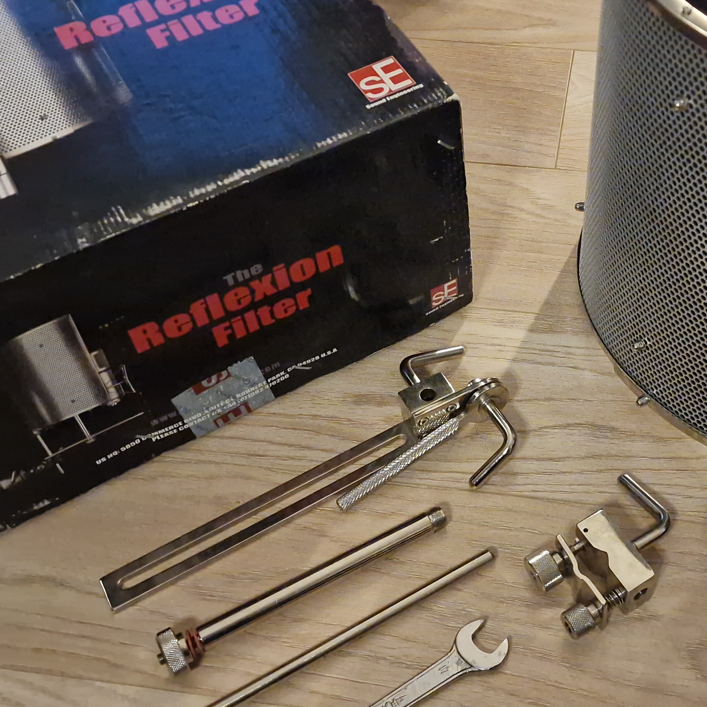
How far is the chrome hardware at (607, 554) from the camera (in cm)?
72.4
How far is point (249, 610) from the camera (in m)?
0.702
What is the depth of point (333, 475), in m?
0.736
